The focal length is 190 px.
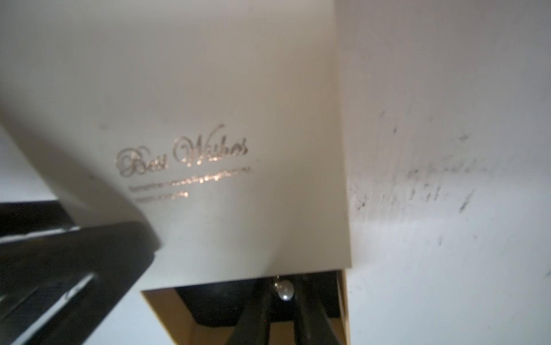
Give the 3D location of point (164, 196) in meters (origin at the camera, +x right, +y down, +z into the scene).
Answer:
(-0.035, 0.008, 0.061)

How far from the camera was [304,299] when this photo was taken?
0.256 ft

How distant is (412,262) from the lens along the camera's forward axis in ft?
0.372

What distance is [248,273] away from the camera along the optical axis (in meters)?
0.072

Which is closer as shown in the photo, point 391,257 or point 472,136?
point 472,136

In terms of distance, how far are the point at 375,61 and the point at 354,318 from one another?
149 mm

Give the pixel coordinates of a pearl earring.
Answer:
[286, 293]

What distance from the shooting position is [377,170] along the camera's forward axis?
9.1 cm

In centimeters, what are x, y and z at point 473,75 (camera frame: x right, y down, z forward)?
(7.7, -3.5, 7.5)

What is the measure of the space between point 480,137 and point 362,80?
5.9 cm

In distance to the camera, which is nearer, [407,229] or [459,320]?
[407,229]

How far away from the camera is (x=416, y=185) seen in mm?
94

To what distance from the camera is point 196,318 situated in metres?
0.109

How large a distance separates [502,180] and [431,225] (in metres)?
0.036

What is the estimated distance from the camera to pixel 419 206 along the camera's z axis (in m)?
0.098

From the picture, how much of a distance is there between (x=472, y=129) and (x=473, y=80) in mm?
20

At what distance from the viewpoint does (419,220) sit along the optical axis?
102 millimetres
